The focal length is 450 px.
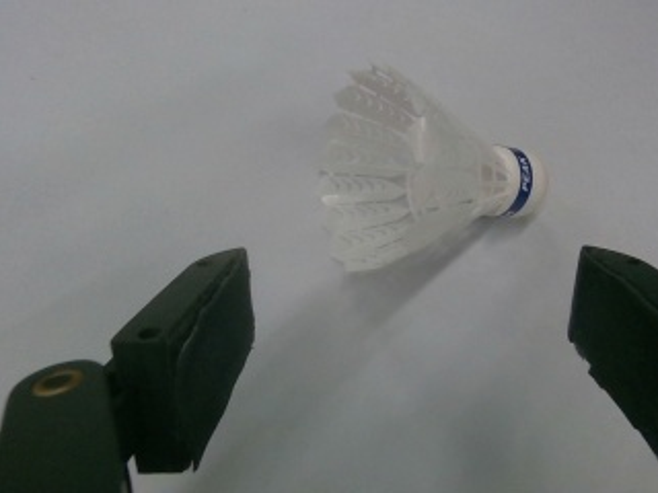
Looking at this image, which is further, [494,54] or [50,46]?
[494,54]

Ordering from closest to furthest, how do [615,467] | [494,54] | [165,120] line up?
[615,467], [165,120], [494,54]

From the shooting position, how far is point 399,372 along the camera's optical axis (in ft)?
0.457

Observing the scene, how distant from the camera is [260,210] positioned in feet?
0.523

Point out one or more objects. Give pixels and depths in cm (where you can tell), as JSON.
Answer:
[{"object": "blue band", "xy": [519, 181]}, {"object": "white shuttlecock", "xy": [426, 175], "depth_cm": 11.3}]

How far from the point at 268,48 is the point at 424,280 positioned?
0.399ft

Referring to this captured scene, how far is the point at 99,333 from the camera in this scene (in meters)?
0.135

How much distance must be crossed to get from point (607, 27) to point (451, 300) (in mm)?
203

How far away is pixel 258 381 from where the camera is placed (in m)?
0.134

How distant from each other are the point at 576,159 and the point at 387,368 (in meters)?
0.131

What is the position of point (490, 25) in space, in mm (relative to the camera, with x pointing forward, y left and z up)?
(225, -84, 115)

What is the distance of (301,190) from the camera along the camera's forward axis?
0.165 metres

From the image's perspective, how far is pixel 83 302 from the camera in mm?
138

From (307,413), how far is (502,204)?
0.094 meters

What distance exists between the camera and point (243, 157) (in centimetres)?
16.9

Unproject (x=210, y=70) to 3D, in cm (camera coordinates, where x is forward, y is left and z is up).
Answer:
(18.5, 4.8, 7.1)

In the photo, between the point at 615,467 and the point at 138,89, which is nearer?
the point at 615,467

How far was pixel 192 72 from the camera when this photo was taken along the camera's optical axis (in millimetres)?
183
